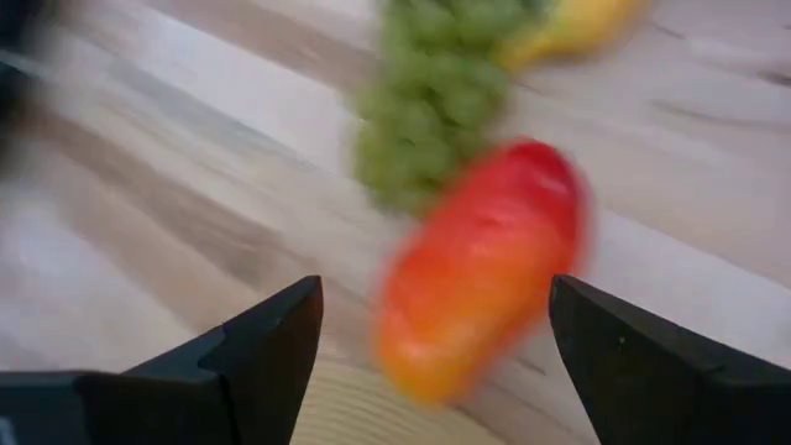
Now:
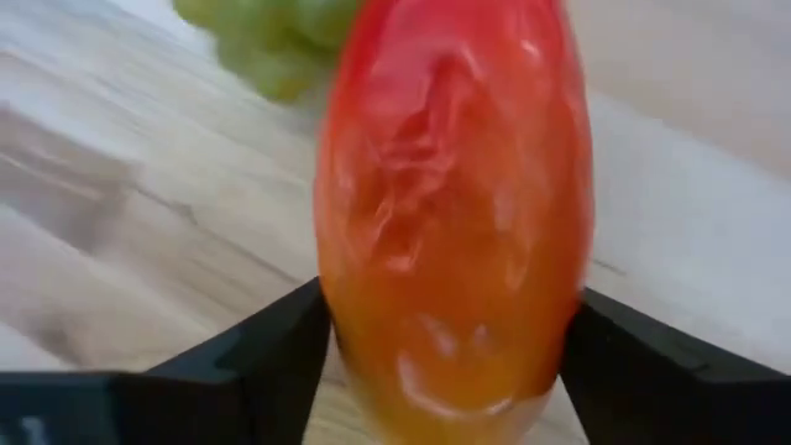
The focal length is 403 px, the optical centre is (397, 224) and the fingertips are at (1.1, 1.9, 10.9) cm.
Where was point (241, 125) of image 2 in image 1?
[356, 212]
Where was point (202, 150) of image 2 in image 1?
[328, 227]
